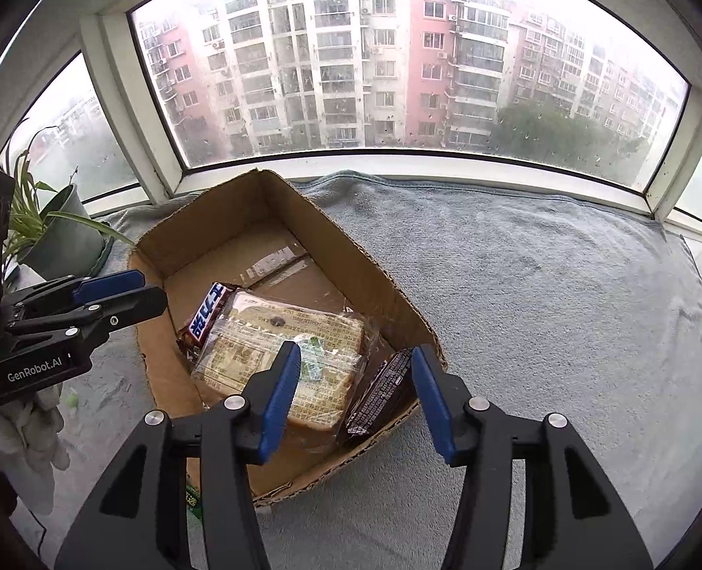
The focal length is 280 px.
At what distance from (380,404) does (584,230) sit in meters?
0.347

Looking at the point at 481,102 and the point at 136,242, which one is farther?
the point at 481,102

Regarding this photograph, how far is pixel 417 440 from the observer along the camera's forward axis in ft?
0.568

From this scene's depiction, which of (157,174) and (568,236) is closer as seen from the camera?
(568,236)

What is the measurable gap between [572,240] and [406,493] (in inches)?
13.00

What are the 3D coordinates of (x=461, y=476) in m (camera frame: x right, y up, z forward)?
(0.078, -0.138, 0.154)

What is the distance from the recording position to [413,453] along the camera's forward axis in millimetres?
168

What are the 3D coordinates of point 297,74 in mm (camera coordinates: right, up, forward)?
(-61, 239, 247)

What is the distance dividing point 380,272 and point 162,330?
193 millimetres

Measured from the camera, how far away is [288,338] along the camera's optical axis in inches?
7.02

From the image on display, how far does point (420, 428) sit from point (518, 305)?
0.142 m

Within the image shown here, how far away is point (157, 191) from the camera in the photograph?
318 millimetres

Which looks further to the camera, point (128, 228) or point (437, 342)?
point (128, 228)

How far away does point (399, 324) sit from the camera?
0.186m

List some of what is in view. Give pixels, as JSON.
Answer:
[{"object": "clear-wrapped cake pack", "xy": [252, 345]}]

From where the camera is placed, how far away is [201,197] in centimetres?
24.0

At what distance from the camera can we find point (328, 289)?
244 mm

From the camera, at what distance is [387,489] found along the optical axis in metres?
0.155
